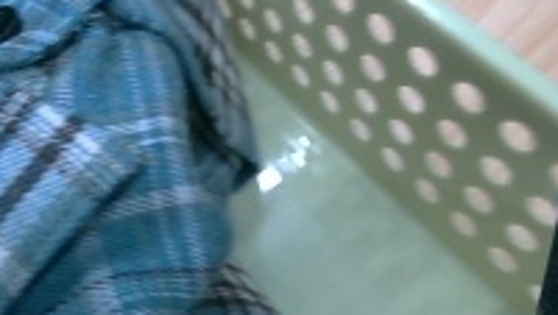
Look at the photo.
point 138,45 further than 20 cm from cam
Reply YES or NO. NO.
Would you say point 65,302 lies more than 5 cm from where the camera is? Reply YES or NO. YES.
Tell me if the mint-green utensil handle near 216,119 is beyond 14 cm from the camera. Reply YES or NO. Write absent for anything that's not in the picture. absent
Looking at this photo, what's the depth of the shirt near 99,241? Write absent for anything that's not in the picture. Approximately 12.1 cm.
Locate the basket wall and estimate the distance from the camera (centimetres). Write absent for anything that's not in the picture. 405,115, 18.2 cm
